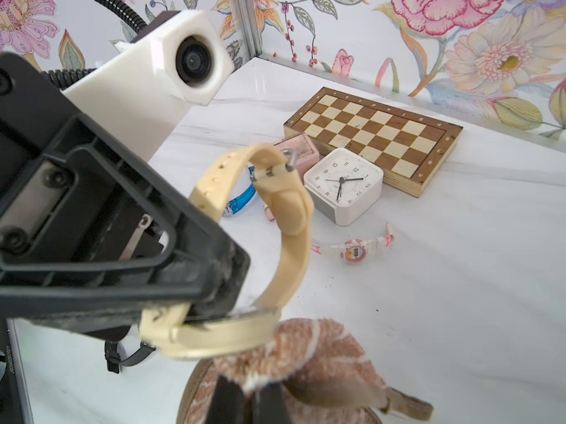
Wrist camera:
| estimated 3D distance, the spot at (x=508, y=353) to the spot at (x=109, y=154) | 37.8 cm |
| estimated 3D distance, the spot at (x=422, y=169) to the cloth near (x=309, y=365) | 38.4 cm |
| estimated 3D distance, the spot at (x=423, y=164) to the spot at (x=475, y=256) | 12.5 cm |
